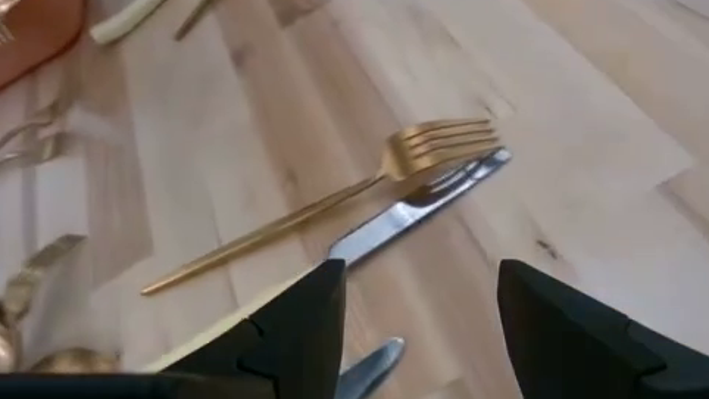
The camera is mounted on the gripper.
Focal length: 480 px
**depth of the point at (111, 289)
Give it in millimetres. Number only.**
293

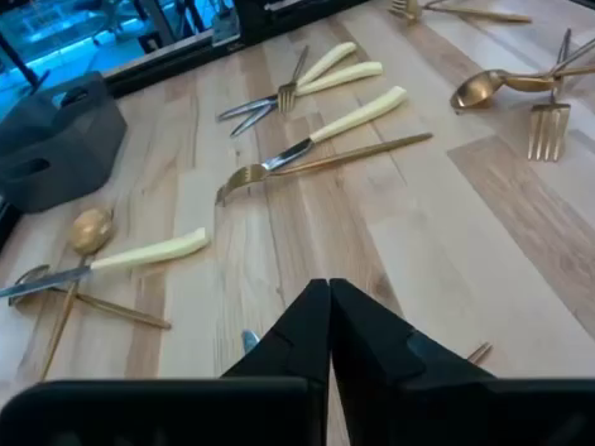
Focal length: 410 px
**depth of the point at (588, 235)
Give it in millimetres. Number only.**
263

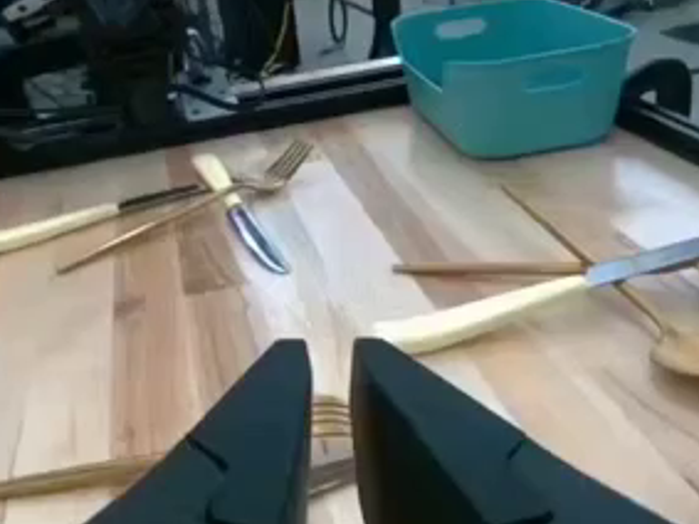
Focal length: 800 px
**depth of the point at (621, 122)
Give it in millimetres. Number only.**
656

